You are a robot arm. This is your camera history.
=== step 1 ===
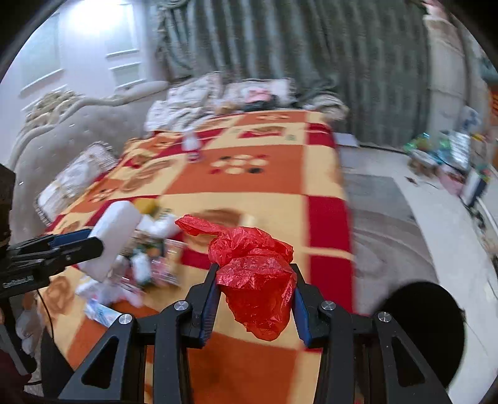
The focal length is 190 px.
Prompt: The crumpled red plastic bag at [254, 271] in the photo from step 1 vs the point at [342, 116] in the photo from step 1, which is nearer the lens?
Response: crumpled red plastic bag at [254, 271] in the photo from step 1

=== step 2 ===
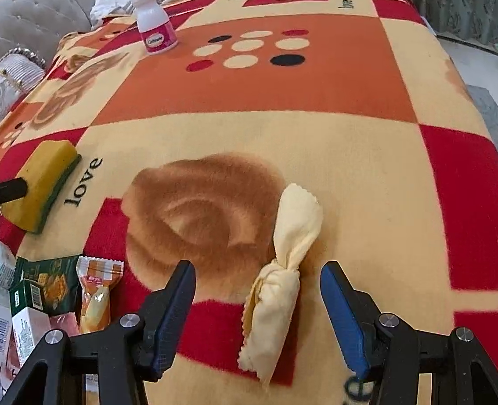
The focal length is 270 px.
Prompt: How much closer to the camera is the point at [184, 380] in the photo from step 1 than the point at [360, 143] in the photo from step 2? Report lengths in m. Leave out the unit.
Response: 0.131

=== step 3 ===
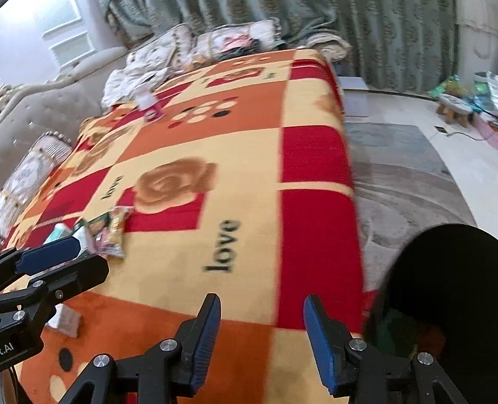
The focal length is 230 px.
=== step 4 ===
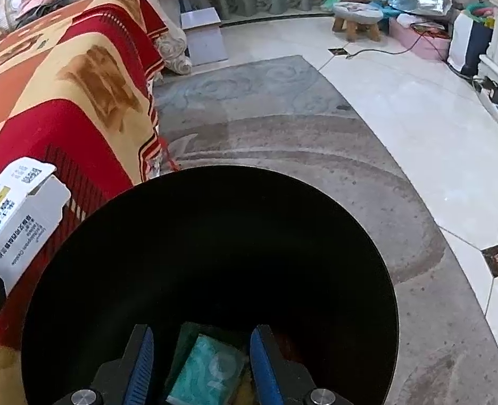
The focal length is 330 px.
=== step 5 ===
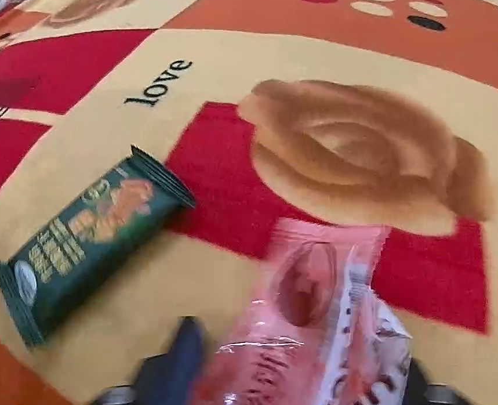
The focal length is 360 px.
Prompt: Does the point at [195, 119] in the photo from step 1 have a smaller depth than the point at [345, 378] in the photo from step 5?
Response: no

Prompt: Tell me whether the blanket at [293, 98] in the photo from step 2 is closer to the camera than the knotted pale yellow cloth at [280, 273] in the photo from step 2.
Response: no

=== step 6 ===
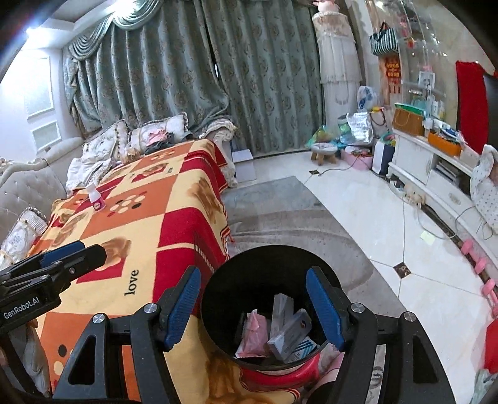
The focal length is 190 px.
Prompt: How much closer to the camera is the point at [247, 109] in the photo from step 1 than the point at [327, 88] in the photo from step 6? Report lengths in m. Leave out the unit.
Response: 0.434

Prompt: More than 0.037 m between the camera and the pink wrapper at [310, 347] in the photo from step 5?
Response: yes

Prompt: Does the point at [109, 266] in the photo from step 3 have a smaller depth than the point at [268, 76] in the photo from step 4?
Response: yes

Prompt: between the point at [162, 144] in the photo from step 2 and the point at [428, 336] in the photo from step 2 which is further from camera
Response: point at [162, 144] in the photo from step 2

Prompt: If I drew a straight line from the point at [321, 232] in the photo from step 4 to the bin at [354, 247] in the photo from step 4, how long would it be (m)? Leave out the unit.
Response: 0.026

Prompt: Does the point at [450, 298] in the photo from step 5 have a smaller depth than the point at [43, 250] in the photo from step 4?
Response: yes

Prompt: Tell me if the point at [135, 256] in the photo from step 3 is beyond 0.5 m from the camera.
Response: no

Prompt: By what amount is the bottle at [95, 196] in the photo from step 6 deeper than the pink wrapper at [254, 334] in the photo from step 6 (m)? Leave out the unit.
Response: 0.234

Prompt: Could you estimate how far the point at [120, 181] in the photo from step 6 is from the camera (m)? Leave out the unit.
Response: 0.749

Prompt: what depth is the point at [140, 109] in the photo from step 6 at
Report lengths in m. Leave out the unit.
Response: 1.492

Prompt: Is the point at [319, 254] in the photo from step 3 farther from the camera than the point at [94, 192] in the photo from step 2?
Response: no

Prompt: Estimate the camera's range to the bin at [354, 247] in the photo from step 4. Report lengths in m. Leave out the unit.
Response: 0.172

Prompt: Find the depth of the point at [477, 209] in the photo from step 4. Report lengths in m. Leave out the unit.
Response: 0.755

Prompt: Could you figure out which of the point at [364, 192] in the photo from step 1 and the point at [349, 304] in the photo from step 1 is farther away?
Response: point at [364, 192] in the photo from step 1

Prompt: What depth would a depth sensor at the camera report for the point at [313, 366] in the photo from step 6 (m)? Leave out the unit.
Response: 0.336

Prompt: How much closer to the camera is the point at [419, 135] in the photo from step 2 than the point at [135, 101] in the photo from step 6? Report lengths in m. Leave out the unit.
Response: 1.264

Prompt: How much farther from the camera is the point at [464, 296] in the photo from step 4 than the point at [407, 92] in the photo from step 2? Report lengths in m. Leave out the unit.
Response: 0.410

